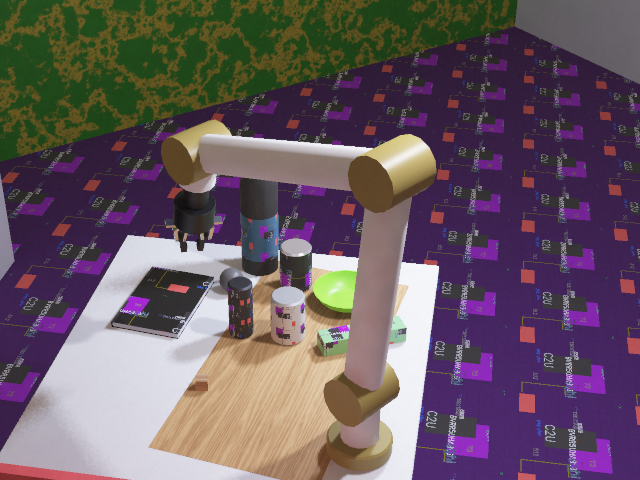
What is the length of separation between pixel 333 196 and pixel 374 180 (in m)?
2.957

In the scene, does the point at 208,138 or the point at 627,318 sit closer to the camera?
the point at 208,138

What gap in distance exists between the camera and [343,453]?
204.9 centimetres

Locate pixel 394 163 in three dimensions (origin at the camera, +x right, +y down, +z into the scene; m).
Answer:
(0.115, -0.118, 1.697)

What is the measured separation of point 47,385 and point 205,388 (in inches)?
12.84

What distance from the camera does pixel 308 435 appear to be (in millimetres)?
2140

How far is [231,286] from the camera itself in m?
2.331

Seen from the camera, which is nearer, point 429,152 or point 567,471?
point 429,152

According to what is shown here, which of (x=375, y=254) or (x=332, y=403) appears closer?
(x=375, y=254)

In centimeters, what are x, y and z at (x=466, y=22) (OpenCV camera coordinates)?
(81.5, -121.0, 611.8)

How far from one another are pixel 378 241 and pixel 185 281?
87.5cm

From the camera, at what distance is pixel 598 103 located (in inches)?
215.80

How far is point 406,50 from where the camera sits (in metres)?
5.960

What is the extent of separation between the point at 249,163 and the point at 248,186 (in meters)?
0.552

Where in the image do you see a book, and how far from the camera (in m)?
(163, 302), 2.485 m

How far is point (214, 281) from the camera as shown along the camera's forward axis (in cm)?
258.1

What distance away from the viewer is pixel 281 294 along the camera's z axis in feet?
7.710

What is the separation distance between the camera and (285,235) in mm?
4397
